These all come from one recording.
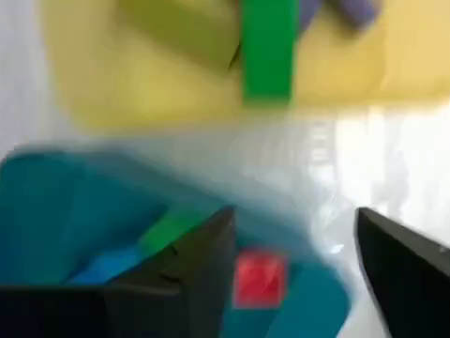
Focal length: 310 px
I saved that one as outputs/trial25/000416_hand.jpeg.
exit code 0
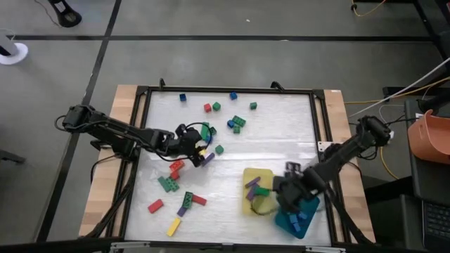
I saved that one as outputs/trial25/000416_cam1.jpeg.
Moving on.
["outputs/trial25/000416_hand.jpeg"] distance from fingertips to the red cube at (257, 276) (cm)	9.3
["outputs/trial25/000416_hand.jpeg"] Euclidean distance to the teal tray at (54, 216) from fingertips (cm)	17.3
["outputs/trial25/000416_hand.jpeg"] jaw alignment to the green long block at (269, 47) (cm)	left: 1.0 and up: 6.0
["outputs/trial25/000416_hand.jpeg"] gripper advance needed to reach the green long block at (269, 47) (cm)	9.1
